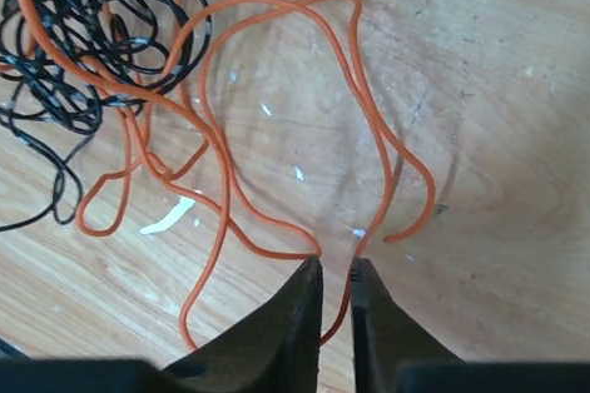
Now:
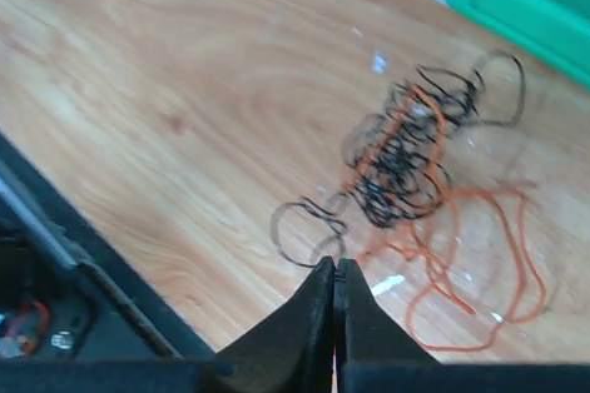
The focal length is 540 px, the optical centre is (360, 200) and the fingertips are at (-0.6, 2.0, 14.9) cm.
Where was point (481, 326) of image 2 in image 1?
[341, 254]
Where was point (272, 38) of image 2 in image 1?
out of view
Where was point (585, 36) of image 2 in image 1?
out of view
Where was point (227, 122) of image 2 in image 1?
out of view
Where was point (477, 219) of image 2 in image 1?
[290, 64]
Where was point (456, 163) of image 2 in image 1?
out of view
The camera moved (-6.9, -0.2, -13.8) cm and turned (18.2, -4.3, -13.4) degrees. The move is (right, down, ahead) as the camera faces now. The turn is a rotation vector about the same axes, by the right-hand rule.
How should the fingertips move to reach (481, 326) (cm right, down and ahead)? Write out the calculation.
In image 1: (341, 254)
Lens distortion: small
Without the rotation = (341, 254) rotated by (-18.2, 4.3, 13.4) degrees = (347, 436)
Shift in x = 347 - 481 = -134 px
Pixels from centre = 347 - 360 = -13 px
Depth = (focal length * move right - pixels from centre * move ahead) / shift = (540 * (-6.9) - (-13) * (-13.8)) / (-134) = (-3726 - 179.4) / (-134) = -3905.4 / (-134) = 29.1 cm
Right of the camera = (x - centre x) * depth / focal length = (481 - 360) * 29.1 / 540 = 6.5 cm
Down from the camera = (y - centre y) * depth / focal length = (326 - 200) * 29.1 / 540 = 6.8 cm
Offset = (right, down, depth) - fingertips = (6.5, 6.8, 29.1) - (-0.6, 2.0, 14.9) = (7.1, 4.8, 14.2) cm
Between the fingers? no
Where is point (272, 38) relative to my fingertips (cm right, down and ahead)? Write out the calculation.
In image 1: out of view, so can't triangulate
Depth by eye ~ 37.5 cm
Right of the camera = (x - centre x) * depth / focal length = (272 - 360) * 37.5 / 540 = -6.1 cm
Down from the camera = (y - centre y) * depth / focal length = (38 - 200) * 37.5 / 540 = -11.2 cm
Offset = (right, down, depth) - fingertips = (-6.1, -11.2, 37.5) - (-0.6, 2.0, 14.9) = (-5.5, -13.2, 22.6) cm
Between the fingers? no
